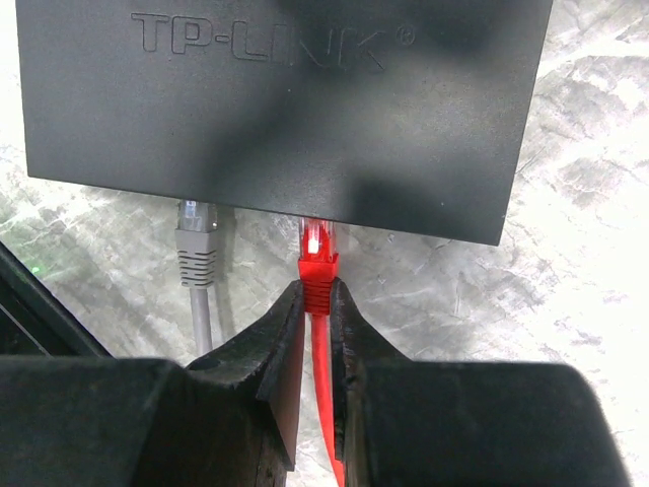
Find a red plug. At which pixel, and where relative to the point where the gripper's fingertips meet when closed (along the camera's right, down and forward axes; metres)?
[316,266], offset (0.000, -0.010, -0.008)

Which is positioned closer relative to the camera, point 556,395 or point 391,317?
point 556,395

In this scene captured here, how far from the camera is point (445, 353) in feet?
0.50

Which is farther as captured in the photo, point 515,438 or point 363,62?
point 363,62

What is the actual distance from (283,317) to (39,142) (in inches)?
4.09

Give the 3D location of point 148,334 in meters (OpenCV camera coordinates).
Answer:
(-0.081, 0.041, 0.174)

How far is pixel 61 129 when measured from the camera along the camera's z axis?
5.09 inches

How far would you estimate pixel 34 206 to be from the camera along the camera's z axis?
17.0 centimetres

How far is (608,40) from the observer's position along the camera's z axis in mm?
121

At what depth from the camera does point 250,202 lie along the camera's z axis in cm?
12.5

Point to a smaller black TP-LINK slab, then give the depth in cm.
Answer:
(285, 101), 11.6 cm

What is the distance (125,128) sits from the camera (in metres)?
0.13

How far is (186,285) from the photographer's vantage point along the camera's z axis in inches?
5.91

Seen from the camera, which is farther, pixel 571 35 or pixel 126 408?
pixel 571 35

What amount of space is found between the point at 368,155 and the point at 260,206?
0.122ft

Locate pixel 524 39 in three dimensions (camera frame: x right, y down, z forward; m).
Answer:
(0.050, -0.052, 0.102)

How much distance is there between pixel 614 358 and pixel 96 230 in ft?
0.68

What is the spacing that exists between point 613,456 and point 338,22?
112 mm

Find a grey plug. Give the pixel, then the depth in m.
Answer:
[198,249], 0.143 m

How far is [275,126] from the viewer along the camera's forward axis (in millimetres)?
118
